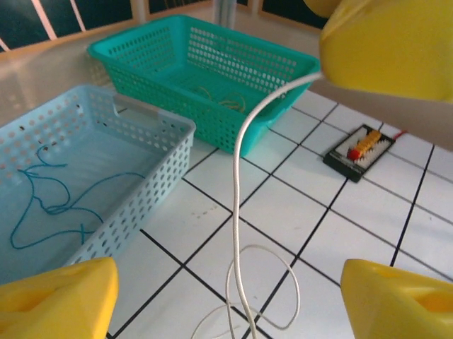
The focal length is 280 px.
Input: The pale blue perforated basket at 78,130 stays where it is. Does the small black connector board at 357,152 need to be moved left or right to reach it?
Output: Left.
Input: In the image, going from the green basket at 203,70 to the small black connector board at 357,152, is the direction up or down?
Output: Down.
Input: For the pale blue perforated basket at 78,130 to end up at the green basket at 203,70, does it shift right or left?
Output: Right.
Input: I'm curious, is the small black connector board at 357,152 wider than 3 cm?
Output: Yes.
Input: On the screen, to get to the green basket at 203,70, which vertical direction does the pale blue perforated basket at 78,130 need to take?
Output: Up.
